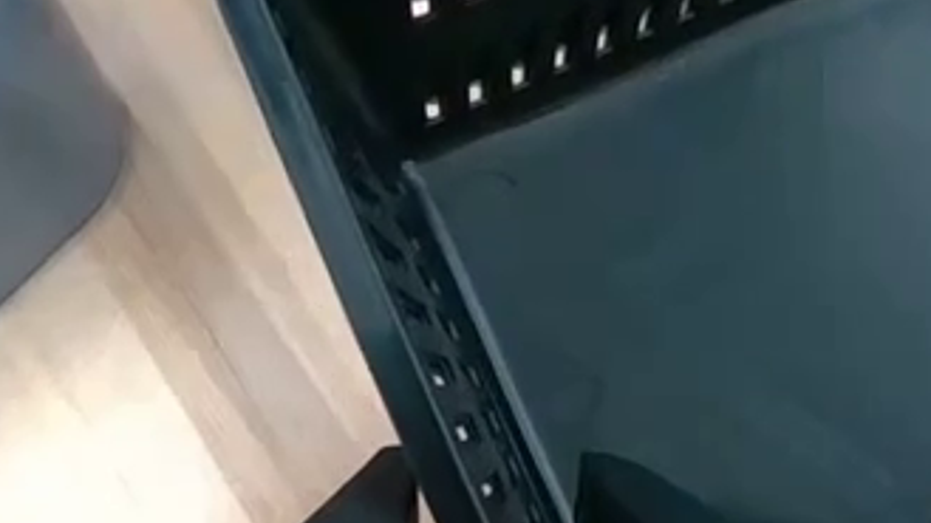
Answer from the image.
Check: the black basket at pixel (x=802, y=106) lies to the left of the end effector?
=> no
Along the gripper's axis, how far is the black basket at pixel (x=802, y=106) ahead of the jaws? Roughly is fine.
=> about 8cm
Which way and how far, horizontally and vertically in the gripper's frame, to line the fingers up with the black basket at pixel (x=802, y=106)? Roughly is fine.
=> right by 6cm and up by 3cm
